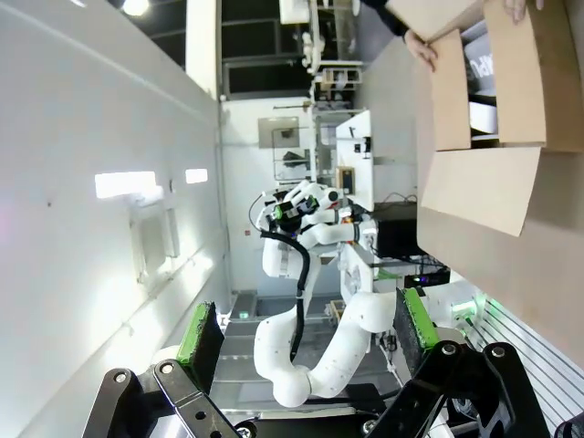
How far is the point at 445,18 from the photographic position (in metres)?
0.489

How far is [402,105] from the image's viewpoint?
2.888 metres

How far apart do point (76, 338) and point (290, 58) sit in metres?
5.284

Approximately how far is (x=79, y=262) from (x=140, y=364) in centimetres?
110.5

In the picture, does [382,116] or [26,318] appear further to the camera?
[382,116]

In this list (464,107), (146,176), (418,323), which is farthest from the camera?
(146,176)

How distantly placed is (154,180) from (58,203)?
1.384 meters

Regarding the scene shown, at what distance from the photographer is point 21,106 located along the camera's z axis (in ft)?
4.305

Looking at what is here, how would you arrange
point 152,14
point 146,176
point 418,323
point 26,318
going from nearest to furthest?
point 418,323, point 26,318, point 146,176, point 152,14

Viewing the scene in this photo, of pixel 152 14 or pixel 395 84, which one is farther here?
pixel 152 14

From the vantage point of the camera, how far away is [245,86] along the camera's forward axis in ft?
17.744

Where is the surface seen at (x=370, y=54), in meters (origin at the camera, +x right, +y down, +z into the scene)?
(0.950, -2.100, 3.630)

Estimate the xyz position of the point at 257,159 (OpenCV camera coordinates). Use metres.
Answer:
(-0.585, -1.113, 5.486)

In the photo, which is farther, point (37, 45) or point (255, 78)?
point (255, 78)

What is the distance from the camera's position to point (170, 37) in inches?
181.20

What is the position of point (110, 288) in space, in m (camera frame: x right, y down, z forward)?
(-1.362, 0.475, 2.203)

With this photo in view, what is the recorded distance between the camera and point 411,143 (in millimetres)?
2797

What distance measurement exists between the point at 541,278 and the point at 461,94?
1.192 feet

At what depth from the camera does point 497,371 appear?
80 millimetres

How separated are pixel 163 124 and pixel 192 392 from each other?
11.840 ft

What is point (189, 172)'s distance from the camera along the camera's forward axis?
3.941 m

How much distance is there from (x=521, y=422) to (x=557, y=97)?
43.7 cm

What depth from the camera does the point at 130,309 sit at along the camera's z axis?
8.029 ft
